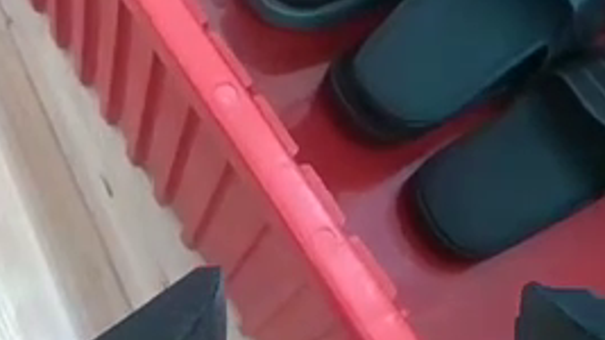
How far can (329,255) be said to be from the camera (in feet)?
0.844

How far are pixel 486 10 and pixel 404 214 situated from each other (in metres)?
0.145

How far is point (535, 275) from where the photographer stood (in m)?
0.508

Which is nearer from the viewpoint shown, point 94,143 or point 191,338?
point 191,338

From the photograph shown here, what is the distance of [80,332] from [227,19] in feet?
0.786

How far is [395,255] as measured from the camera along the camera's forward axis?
0.488 meters

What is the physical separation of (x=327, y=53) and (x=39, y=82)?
0.661 feet

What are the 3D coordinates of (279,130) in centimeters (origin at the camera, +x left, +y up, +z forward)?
(0.8, 1.5, 27.3)

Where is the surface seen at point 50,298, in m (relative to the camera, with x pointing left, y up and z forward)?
(0.143, -0.073, 0.415)

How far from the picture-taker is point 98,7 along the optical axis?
0.389m

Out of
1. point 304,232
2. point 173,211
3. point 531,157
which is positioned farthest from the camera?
point 531,157

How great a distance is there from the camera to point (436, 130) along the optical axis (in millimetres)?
536

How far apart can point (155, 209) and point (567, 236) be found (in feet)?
0.957

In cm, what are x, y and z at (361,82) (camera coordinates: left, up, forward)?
(-4.0, 5.9, 49.4)

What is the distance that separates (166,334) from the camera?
0.261 ft

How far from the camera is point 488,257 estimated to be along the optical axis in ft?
1.590

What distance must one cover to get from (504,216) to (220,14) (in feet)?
0.793

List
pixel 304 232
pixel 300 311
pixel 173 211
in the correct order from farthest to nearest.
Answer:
1. pixel 173 211
2. pixel 300 311
3. pixel 304 232

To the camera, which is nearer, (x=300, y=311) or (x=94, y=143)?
(x=300, y=311)

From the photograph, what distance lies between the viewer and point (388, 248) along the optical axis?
489 millimetres

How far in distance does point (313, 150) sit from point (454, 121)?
114 mm

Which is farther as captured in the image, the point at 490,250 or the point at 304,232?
the point at 490,250

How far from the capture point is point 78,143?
0.458 m
